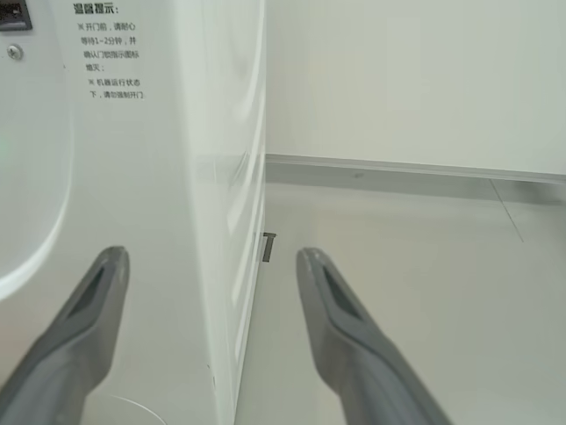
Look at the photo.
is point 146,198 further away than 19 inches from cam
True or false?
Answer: false
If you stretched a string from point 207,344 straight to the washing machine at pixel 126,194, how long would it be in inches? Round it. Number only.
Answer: 6
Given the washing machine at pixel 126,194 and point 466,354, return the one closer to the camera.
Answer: washing machine at pixel 126,194
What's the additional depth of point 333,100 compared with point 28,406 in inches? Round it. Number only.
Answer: 30
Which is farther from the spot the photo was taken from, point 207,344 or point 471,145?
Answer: point 471,145
